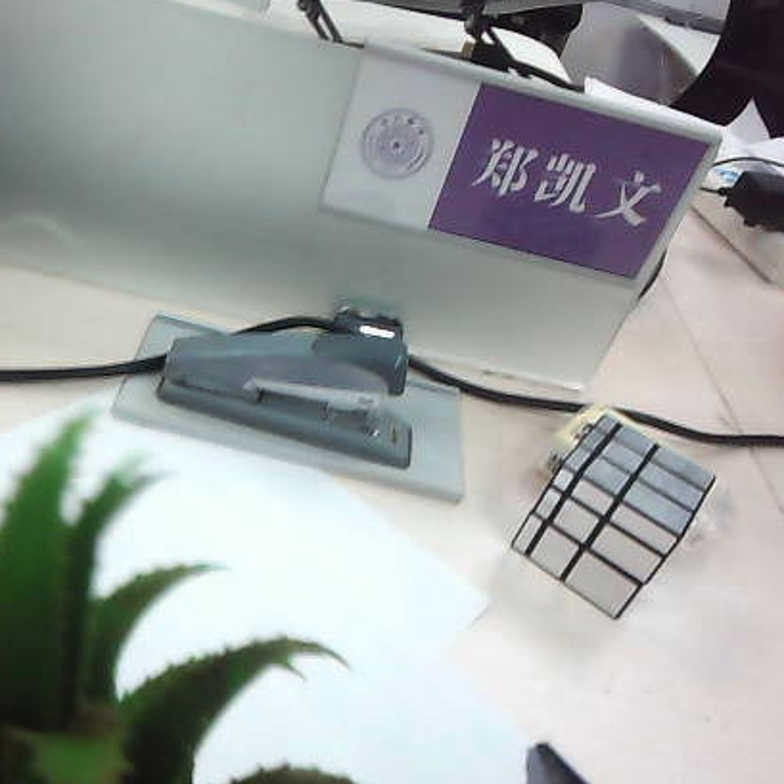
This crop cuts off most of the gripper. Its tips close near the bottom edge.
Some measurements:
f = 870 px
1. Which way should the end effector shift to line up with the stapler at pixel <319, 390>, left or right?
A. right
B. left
A.
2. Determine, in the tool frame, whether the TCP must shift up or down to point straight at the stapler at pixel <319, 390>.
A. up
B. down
B.
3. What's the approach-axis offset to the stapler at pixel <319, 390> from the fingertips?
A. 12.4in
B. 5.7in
A.
